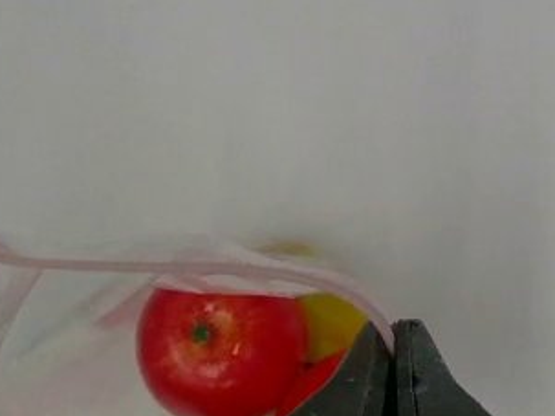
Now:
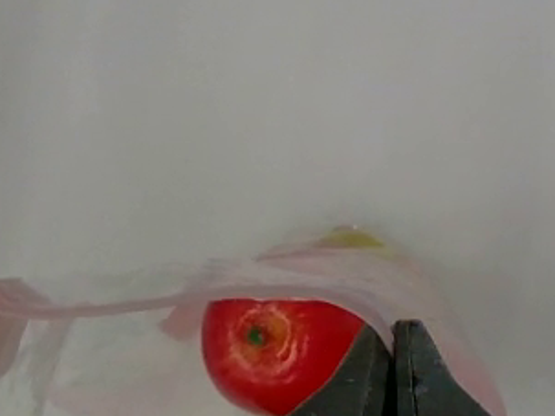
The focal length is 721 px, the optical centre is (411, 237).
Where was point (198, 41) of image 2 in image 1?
[115, 54]
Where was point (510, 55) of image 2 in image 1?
[443, 60]
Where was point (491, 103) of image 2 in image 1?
[426, 109]
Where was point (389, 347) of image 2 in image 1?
on the gripper
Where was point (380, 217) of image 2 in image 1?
[317, 232]
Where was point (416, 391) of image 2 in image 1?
on the gripper
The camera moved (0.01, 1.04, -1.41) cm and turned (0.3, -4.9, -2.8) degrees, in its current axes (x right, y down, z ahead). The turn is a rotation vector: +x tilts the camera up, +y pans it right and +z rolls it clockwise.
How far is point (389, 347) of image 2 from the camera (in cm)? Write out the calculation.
Match in image 1: it moves with the camera, so can't triangulate
Estimated depth ≈ 12.7 cm
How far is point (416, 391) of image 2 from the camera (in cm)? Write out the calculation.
Match in image 1: it moves with the camera, so can't triangulate
Estimated depth ≈ 10.4 cm
